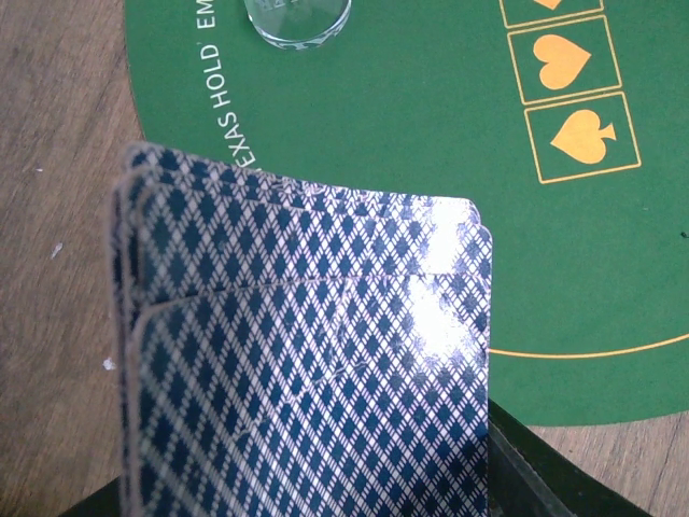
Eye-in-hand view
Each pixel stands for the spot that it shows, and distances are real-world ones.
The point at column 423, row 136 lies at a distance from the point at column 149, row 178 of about 20.6 cm.
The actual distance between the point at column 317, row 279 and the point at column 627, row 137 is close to 23.7 cm.
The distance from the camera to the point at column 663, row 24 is 23.2 cm.
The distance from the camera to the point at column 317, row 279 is 6.7 cm.
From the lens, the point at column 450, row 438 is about 7.7 cm away.
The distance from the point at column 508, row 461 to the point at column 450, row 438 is 1.2 cm.
